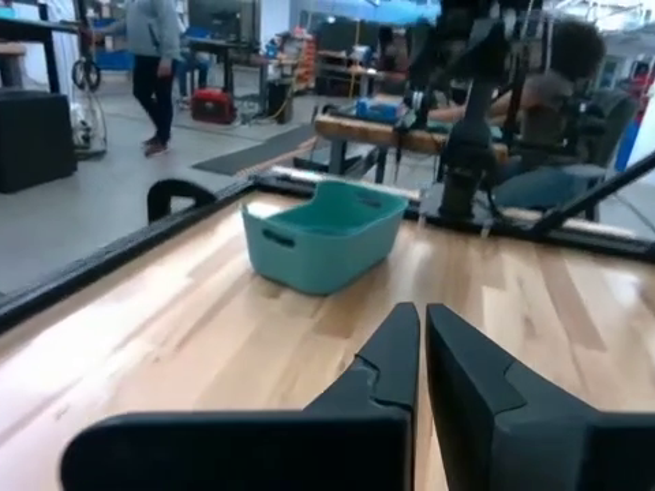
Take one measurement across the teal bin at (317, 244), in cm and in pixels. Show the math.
Physical span ≈ 19.6 cm
Edges: (251, 260), (402, 215)
Apparent span = √((402 − 251)² + (260 − 215)²) = 158 px
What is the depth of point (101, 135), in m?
3.754
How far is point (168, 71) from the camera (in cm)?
338.2
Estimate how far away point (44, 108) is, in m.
2.865
